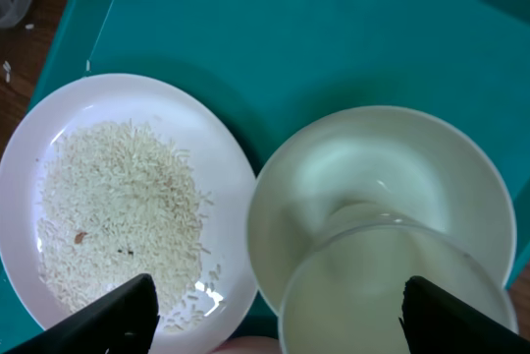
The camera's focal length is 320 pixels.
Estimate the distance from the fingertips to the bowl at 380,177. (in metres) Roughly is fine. Roughly 0.11 metres.
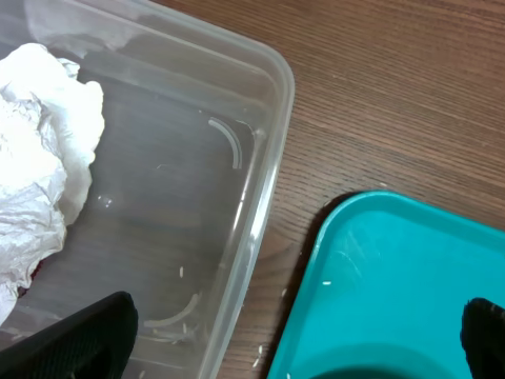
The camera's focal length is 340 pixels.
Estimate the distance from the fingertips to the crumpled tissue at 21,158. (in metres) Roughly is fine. Roughly 0.17 metres.
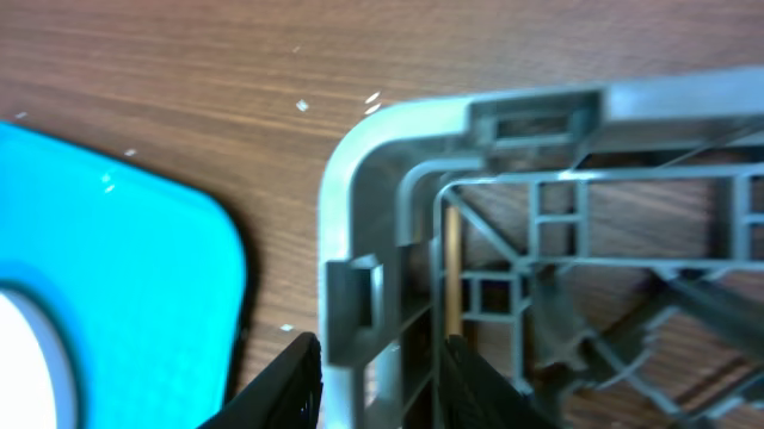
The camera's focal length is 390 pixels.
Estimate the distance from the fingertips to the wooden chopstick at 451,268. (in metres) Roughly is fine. Roughly 0.10 metres.
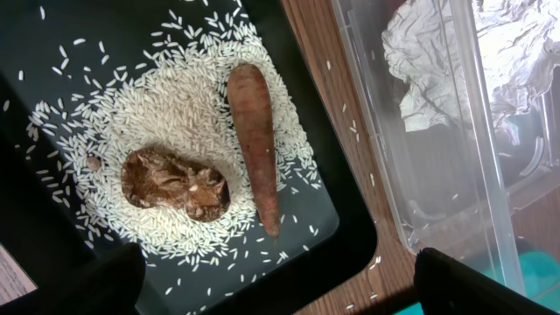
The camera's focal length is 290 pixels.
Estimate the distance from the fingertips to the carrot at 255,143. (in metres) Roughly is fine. Roughly 0.10 metres.
